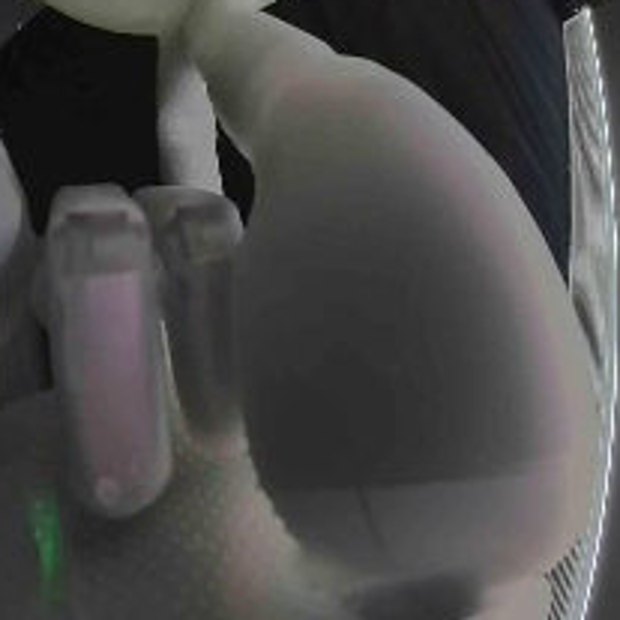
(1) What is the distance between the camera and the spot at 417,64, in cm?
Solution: 107 centimeters.
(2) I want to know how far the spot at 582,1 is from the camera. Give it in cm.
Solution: 196 centimeters.
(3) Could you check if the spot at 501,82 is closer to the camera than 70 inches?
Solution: Yes.
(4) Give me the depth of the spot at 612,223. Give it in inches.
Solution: 58 inches.
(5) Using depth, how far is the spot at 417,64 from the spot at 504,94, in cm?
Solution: 56 centimeters.
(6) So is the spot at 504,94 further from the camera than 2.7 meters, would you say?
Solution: No.
